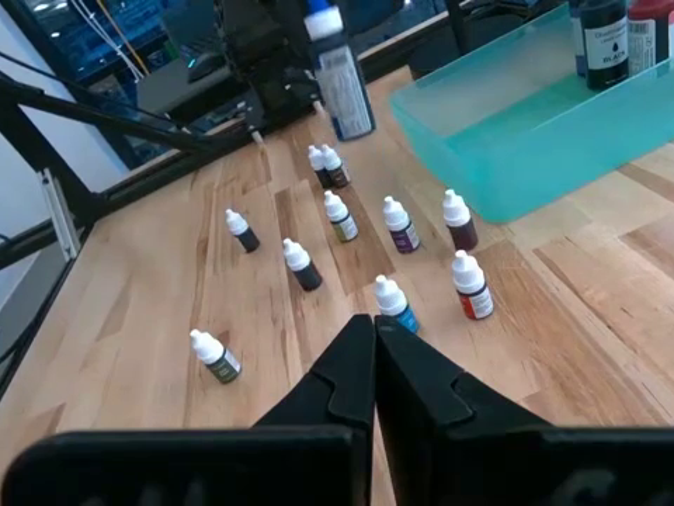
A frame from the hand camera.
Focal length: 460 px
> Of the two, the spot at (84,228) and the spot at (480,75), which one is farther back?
the spot at (84,228)
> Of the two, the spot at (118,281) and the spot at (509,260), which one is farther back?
the spot at (118,281)
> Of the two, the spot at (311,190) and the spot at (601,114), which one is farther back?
the spot at (311,190)
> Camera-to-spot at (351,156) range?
approximately 21.3 inches
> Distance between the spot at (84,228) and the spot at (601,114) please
approximately 29.8 inches
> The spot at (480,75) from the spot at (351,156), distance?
approximately 6.6 inches
